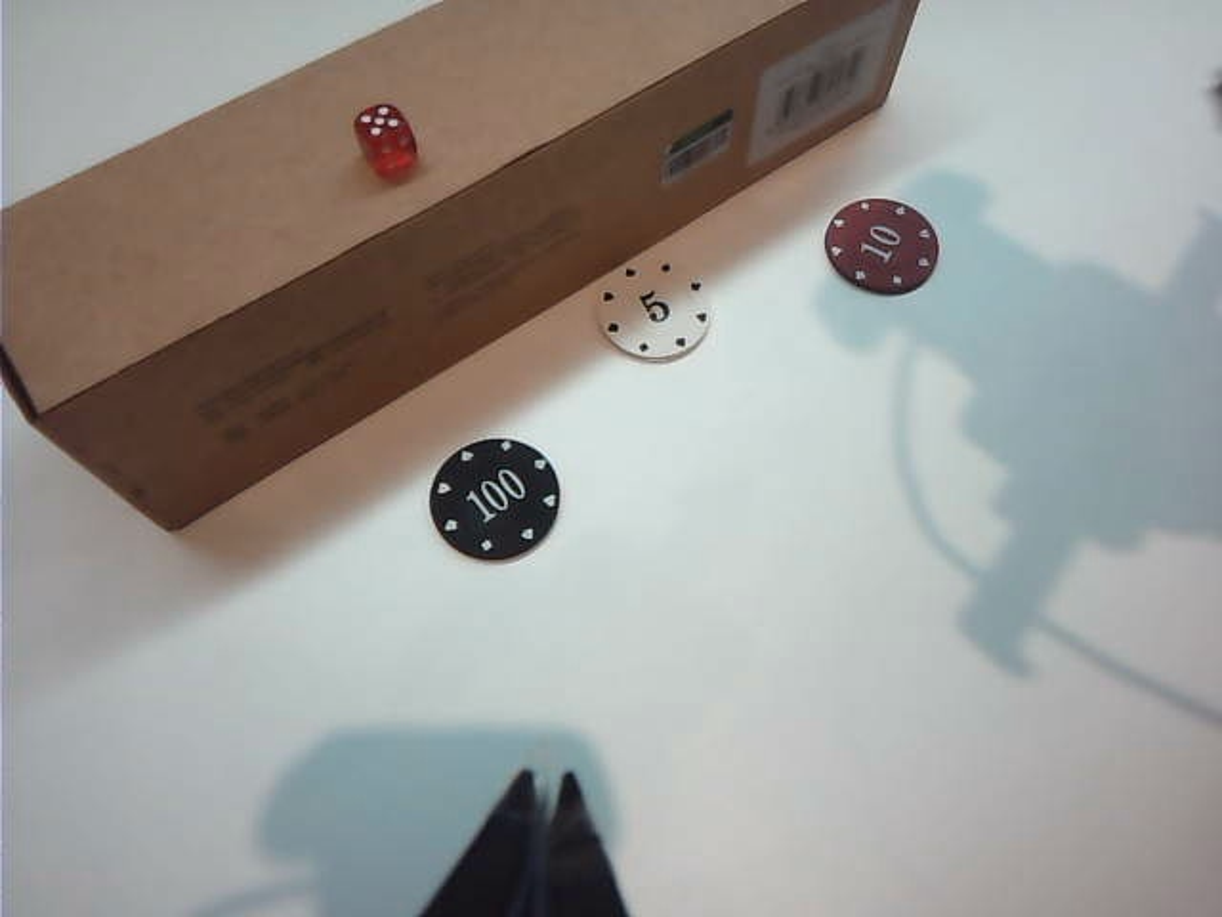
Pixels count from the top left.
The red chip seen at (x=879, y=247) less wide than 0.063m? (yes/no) yes
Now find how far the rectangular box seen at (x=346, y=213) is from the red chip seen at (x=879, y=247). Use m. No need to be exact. 0.18
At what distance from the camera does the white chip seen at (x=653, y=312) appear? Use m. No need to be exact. 0.29
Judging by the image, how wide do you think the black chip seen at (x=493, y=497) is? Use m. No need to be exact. 0.04
